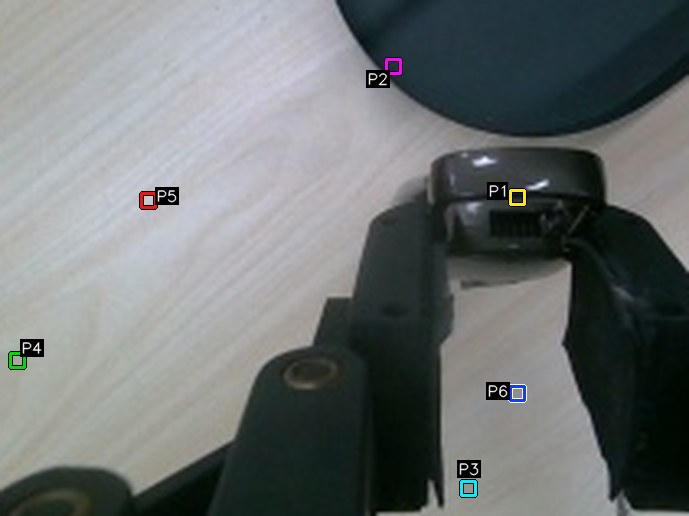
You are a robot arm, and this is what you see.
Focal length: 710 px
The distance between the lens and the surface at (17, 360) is 29.9 cm.
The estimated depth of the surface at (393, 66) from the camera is 26.5 cm.
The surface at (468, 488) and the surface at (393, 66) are 17.4 cm apart.
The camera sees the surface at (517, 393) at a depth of 28.7 cm.
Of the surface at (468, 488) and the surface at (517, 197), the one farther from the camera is the surface at (468, 488).
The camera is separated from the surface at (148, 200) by 28.3 cm.
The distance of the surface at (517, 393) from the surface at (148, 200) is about 16.5 cm.
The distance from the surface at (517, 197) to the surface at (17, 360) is 25.4 cm.
